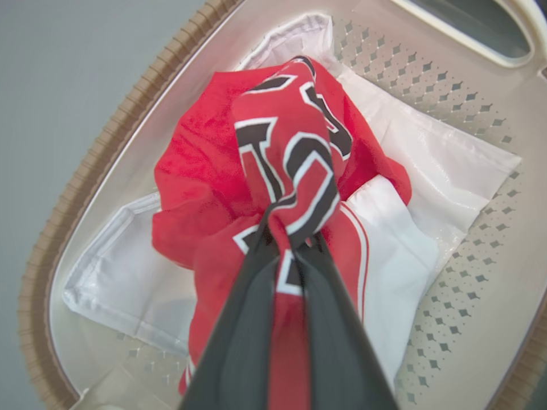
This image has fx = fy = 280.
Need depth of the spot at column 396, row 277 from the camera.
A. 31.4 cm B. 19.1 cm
B.
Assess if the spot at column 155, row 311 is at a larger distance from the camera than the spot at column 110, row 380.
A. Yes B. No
A.
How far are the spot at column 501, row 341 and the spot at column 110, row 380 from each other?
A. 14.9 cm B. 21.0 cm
B.
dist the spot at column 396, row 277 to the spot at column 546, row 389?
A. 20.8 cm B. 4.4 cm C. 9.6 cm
A.
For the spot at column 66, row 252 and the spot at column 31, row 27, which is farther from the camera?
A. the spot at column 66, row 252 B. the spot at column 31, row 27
B.
